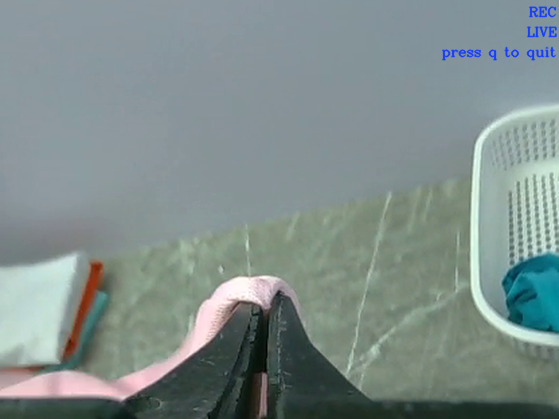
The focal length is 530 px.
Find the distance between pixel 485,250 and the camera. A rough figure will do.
600 millimeters.
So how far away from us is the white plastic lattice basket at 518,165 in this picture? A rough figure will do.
731 millimeters.
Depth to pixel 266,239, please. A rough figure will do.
842 millimeters.
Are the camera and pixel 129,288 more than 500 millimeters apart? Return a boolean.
True
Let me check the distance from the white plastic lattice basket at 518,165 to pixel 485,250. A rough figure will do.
194 millimeters.
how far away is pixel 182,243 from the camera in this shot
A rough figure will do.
909 millimeters.
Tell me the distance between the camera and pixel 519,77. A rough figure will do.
670 millimeters.
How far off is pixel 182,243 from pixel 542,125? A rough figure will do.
582 millimeters.
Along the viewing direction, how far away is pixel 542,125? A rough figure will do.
707 millimeters.
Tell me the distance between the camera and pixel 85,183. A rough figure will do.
849 millimeters.
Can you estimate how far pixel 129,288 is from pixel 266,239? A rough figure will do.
247 millimeters.
